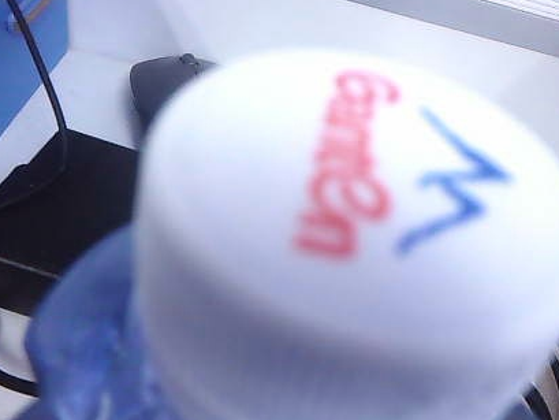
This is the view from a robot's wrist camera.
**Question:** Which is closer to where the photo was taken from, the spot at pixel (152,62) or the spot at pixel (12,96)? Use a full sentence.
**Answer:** Of the spot at pixel (152,62) and the spot at pixel (12,96), nearest the camera position is the spot at pixel (12,96).

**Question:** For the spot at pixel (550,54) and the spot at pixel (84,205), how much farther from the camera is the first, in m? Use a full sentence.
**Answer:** The offset in depth of the spot at pixel (550,54) relative to the spot at pixel (84,205) is 0.09m.

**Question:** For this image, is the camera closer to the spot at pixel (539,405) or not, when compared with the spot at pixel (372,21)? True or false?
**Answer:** True.

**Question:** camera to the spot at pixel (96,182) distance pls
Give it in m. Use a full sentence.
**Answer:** In camera coordinates, the spot at pixel (96,182) has a depth of 0.26m.

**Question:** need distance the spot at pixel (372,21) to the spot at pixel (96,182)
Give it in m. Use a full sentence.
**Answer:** The spot at pixel (96,182) lies at a distance from the spot at pixel (372,21) of about 0.18m.

